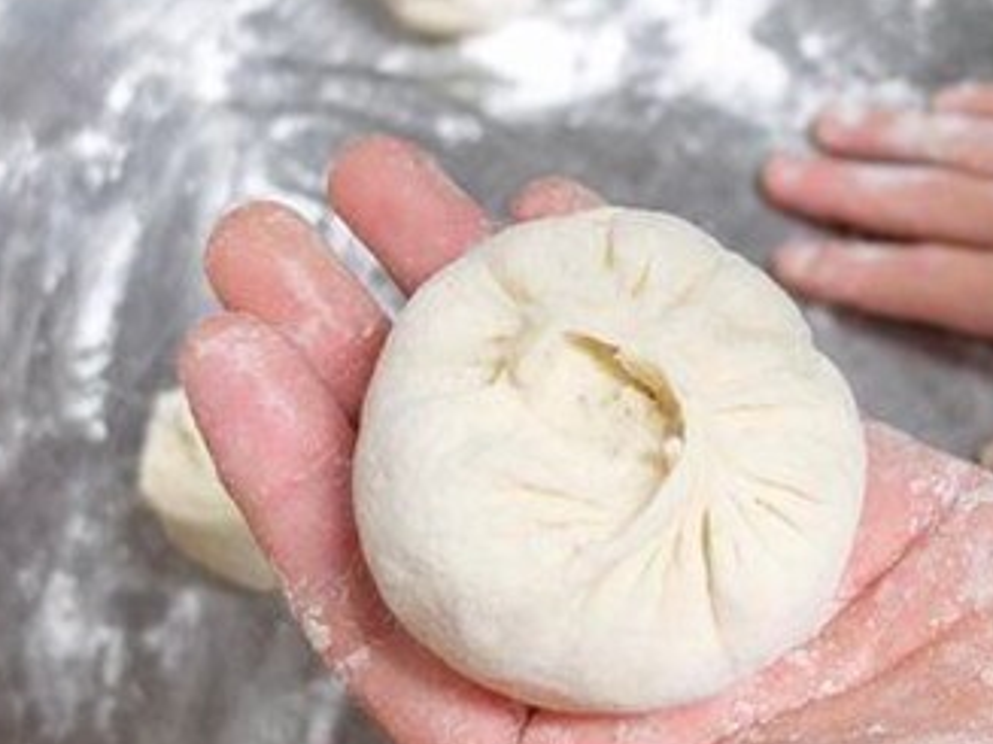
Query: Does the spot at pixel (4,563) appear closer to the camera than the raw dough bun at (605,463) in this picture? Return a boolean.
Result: false
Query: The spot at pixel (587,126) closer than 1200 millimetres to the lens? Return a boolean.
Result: true
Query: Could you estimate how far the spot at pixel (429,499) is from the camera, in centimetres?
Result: roughly 36.1 centimetres
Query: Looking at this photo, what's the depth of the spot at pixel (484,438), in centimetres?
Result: roughly 36.8 centimetres
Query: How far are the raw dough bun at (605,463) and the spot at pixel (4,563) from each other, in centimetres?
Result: roughly 12.6 centimetres
